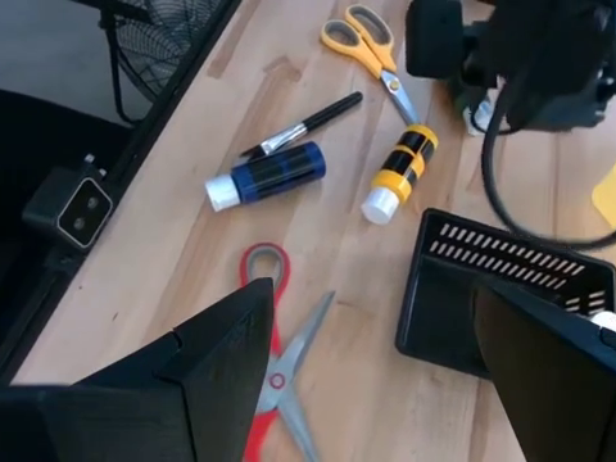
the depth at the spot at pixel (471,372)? ~27 centimeters
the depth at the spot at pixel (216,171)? ~38 centimeters
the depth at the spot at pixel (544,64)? ~20 centimeters
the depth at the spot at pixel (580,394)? ~7 centimeters
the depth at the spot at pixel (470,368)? ~27 centimeters
